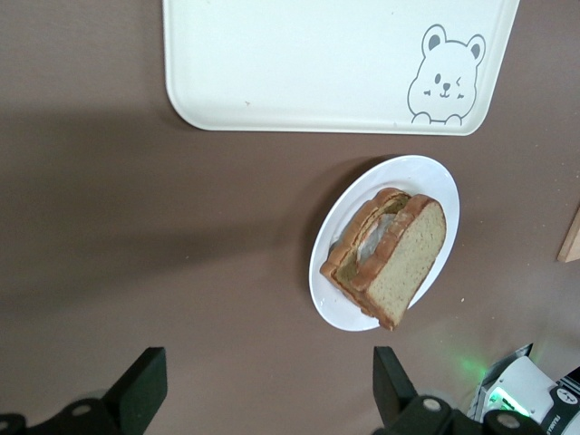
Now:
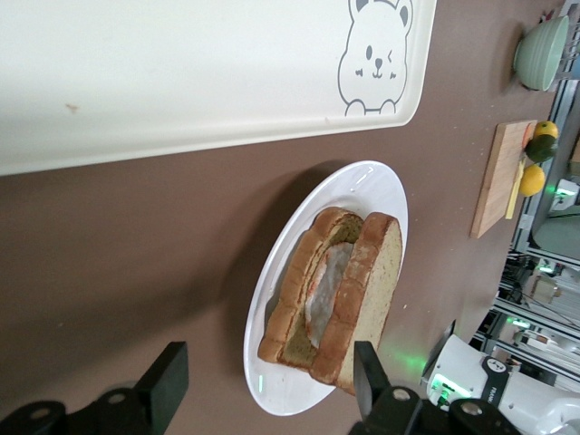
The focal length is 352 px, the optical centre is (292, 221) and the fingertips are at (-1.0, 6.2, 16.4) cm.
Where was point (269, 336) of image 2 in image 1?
[329, 261]
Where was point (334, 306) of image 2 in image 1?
[376, 249]
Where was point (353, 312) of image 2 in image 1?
[387, 253]
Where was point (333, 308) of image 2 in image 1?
[374, 250]
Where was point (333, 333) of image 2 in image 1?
[370, 264]
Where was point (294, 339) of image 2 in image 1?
[346, 268]
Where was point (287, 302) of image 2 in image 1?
[346, 243]
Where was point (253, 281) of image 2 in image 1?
[321, 222]
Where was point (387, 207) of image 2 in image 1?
[440, 197]
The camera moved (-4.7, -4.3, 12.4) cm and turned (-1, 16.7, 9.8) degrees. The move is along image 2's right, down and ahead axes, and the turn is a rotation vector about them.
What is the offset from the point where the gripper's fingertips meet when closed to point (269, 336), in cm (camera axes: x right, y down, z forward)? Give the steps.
Match in image 1: (329, 261)
Lens distortion: small
Without the rotation = (329, 261) rotated by (1, -16.7, -9.8) degrees = (232, 257)
Disparity in y = 257 - 336 = -79 px
Pixels from centre = 257 - 221 = 36 px
Depth = (focal length · move down - pixels from centre · move ahead) / disparity = (352 · (-4.3) - 36 · 12.4) / (-79) = (-1513.6 - 446.4) / (-79) = -1960 / (-79) = 24.8 cm
Right of the camera = (x - centre x) · depth / focal length = (269 - 292) · 24.8 / 352 = -1.6 cm
Down from the camera = (y - centre y) · depth / focal length = (336 - 221) · 24.8 / 352 = 8.1 cm
From the fingertips = (right, down, depth) - fingertips = (-1.6, 8.1, 24.8) - (-1.0, 6.2, 16.4) = (-0.6, 1.9, 8.4) cm
Between the fingers? no
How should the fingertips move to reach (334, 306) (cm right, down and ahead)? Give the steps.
Match in image 1: (376, 249)
Lens distortion: small
Without the rotation = (376, 249) rotated by (1, -16.7, -9.8) degrees = (275, 236)
Disparity in y = 236 - 306 = -70 px
Pixels from centre = 236 - 221 = 15 px
Depth = (focal length · move down - pixels from centre · move ahead) / disparity = (352 · (-4.3) - 15 · 12.4) / (-70) = (-1513.6 - 186) / (-70) = -1699.6 / (-70) = 24.3 cm
Right of the camera = (x - centre x) · depth / focal length = (334 - 292) · 24.3 / 352 = 2.9 cm
Down from the camera = (y - centre y) · depth / focal length = (306 - 221) · 24.3 / 352 = 5.9 cm
From the fingertips = (right, down, depth) - fingertips = (2.9, 5.9, 24.3) - (-1.0, 6.2, 16.4) = (3.9, -0.3, 7.9) cm
Between the fingers? no
